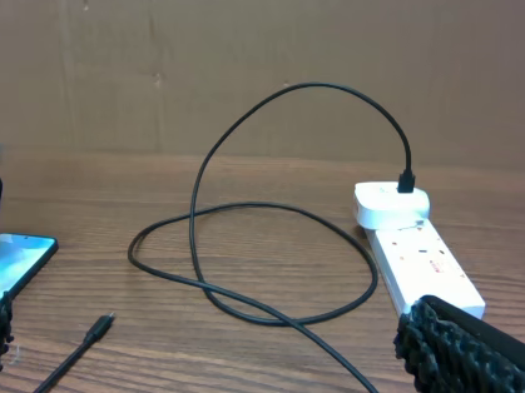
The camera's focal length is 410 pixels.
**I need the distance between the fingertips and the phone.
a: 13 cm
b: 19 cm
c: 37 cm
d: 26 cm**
c: 37 cm

